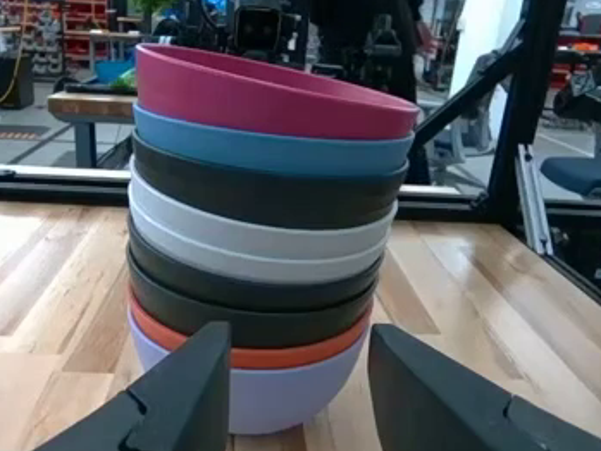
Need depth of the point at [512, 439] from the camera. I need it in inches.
It's 2.5 inches away.
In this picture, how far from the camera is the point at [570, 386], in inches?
Around 17.3 inches.
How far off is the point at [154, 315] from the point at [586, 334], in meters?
0.421 meters or so.
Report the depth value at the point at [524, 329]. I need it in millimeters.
It's roughly 520 millimeters from the lens.
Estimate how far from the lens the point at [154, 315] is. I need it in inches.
Roughly 10.6 inches from the viewpoint.
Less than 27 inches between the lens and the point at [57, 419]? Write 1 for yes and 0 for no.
1
